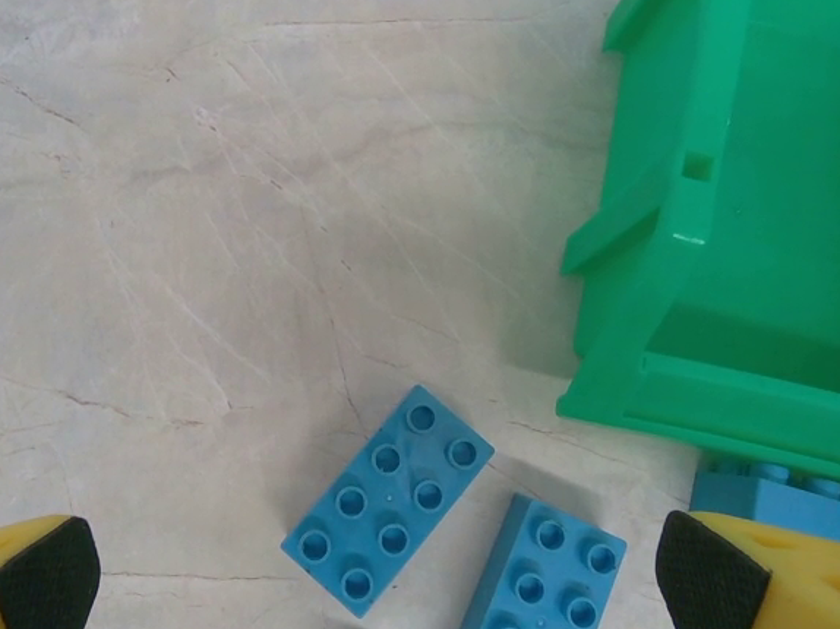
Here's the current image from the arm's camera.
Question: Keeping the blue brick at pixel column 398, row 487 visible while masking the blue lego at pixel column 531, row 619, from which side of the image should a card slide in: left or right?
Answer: Right.

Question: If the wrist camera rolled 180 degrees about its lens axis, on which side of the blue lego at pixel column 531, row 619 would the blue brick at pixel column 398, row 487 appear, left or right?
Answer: Right.

